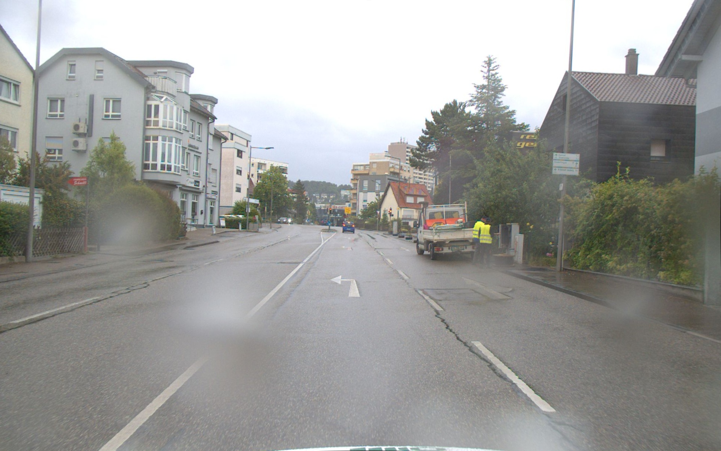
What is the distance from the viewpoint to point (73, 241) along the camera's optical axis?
2225cm

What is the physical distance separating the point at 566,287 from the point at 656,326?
4.78m

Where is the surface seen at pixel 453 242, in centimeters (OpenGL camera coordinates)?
(355, -79, -2472)

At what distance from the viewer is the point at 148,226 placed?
3069 centimetres

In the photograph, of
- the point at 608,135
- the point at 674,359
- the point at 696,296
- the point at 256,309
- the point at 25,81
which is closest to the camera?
the point at 674,359

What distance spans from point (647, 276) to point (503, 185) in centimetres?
1079

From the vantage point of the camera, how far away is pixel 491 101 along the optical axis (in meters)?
45.0

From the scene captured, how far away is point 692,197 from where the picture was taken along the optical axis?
39.0 ft

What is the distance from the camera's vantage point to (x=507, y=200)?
2443cm

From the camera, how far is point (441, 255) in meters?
25.2

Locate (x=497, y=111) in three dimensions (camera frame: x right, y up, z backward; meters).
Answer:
(9.24, 7.44, -42.96)

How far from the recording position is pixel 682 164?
28219mm

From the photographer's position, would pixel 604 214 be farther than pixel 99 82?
No

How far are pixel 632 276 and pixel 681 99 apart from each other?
1810 centimetres

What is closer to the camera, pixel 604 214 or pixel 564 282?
pixel 564 282

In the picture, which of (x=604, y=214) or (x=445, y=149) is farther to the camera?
(x=445, y=149)

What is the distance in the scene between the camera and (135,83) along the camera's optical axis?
44.0m

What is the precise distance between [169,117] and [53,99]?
8.98m

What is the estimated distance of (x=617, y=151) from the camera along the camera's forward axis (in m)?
28.2

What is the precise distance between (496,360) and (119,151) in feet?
118

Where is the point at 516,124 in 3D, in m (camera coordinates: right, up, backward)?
(10.33, 6.37, -41.84)

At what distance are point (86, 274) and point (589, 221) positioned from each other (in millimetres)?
13951

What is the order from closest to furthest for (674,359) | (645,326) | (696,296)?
(674,359), (645,326), (696,296)
